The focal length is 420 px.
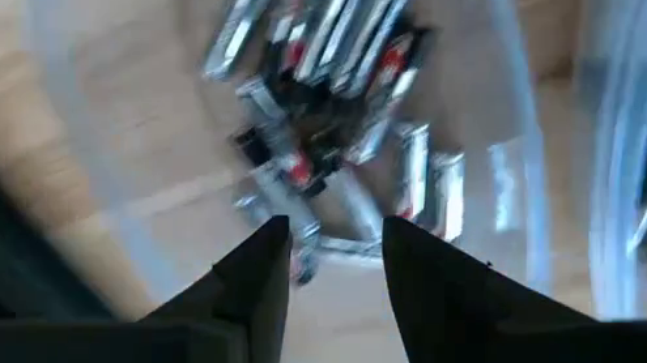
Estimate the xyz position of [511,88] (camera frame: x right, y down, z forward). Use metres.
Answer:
(0.052, -0.026, 0.118)

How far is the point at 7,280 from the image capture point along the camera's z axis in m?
0.17

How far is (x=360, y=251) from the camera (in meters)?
0.15

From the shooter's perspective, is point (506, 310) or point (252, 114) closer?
point (506, 310)

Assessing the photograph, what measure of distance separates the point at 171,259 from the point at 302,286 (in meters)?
0.05

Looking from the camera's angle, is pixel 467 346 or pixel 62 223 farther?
pixel 62 223

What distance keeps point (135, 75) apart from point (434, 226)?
0.345 ft

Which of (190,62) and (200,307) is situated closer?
(200,307)

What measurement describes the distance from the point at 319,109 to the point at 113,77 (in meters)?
0.07

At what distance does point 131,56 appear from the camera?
12.4 cm

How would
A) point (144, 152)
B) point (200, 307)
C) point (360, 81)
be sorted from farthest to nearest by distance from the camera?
point (144, 152) > point (360, 81) > point (200, 307)

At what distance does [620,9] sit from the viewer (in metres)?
0.10

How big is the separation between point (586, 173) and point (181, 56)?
0.411 ft

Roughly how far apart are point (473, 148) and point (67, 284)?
0.17m

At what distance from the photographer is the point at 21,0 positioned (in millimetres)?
118

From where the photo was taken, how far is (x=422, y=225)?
5.39 inches

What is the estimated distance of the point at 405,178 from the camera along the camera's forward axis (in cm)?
12.8

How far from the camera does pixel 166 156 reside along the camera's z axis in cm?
14.1

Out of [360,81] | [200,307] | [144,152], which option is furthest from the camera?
[144,152]

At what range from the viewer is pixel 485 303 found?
0.07 meters

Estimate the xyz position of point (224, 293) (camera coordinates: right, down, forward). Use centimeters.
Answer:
(-1.5, 1.7, 6.5)

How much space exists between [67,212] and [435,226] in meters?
0.14

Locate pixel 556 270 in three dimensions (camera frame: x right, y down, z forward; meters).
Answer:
(0.080, 0.031, 0.150)
